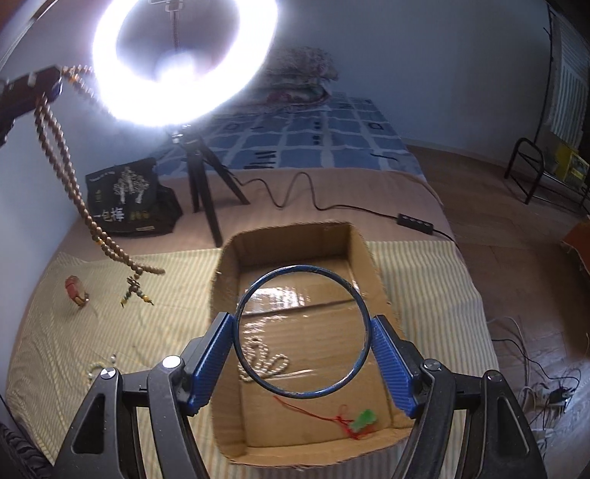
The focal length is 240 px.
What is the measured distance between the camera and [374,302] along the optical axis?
24.4cm

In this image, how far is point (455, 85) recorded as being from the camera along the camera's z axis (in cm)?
104.3

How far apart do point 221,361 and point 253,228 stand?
12.90 inches

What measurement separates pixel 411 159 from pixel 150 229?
0.683 meters

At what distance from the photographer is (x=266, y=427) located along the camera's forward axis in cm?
18.2

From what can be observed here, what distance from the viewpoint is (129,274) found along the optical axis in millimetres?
342

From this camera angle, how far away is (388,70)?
1115mm

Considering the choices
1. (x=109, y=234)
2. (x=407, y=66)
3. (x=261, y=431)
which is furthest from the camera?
(x=407, y=66)

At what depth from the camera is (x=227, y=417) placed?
165 millimetres

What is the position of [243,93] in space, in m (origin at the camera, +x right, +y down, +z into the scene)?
(-0.241, -0.676, 0.924)

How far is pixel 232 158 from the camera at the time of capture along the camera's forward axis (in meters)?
0.653

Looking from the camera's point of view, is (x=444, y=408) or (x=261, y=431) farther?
(x=261, y=431)

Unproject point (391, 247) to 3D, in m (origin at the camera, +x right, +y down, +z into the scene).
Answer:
(0.149, 0.012, 0.344)

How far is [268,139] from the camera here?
746 millimetres

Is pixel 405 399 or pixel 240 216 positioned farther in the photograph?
pixel 240 216

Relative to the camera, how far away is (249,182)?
516 mm

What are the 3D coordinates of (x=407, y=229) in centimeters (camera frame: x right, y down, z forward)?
(19.6, -1.9, 37.9)

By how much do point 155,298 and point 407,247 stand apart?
0.398 metres

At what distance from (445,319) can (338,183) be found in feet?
1.121

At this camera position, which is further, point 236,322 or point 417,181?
point 417,181

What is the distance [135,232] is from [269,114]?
81.2cm

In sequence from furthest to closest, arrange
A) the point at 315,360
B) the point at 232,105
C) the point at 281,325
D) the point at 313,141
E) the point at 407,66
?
1. the point at 407,66
2. the point at 232,105
3. the point at 313,141
4. the point at 281,325
5. the point at 315,360

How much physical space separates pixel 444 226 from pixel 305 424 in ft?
1.331
